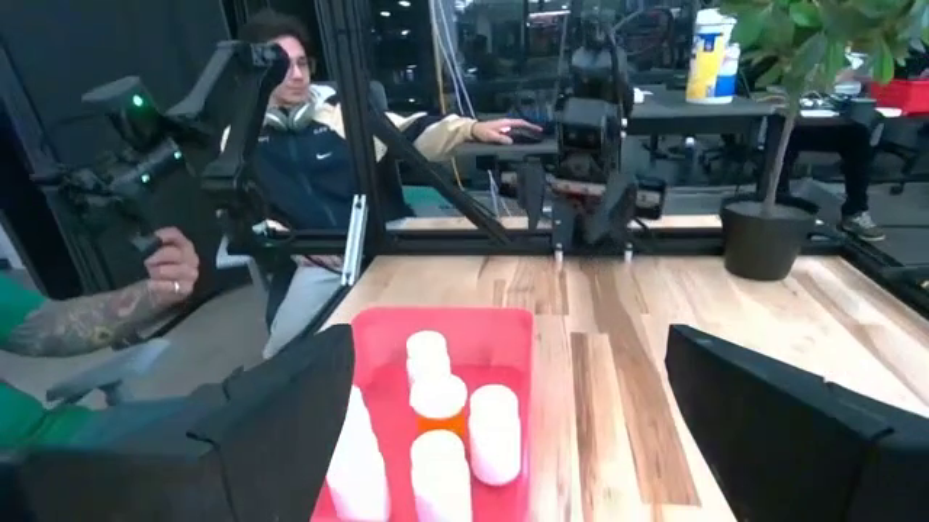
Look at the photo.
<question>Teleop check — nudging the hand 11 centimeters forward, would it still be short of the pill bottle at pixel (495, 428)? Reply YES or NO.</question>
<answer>YES</answer>
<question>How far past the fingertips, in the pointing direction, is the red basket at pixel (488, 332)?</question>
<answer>35.0 centimeters</answer>
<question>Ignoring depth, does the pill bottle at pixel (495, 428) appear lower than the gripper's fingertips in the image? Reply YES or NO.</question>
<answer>YES</answer>
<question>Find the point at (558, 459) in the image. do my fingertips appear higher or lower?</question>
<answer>higher</answer>
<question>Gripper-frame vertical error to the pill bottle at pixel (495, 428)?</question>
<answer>down 18.2 centimeters</answer>
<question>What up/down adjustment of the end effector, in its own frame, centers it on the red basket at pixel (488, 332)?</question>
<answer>down 19.2 centimeters</answer>
